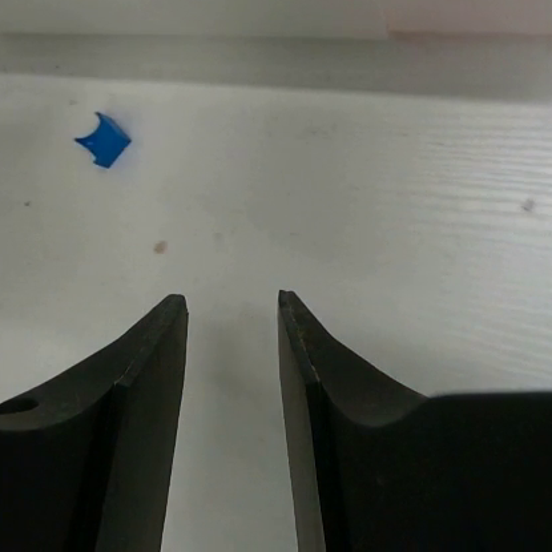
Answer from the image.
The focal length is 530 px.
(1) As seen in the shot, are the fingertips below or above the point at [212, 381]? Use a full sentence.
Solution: In the shot, the fingertips are above the point at [212, 381].
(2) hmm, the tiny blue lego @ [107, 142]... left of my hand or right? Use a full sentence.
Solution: The tiny blue lego @ [107, 142] lies to the gripper's left.
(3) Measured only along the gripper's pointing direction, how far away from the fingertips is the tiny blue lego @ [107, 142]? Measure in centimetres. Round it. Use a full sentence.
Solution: Measured along the approach axis, the fingertips are short of the tiny blue lego @ [107, 142] by 9 cm.
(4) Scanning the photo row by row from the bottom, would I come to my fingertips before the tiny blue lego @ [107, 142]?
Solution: Yes.
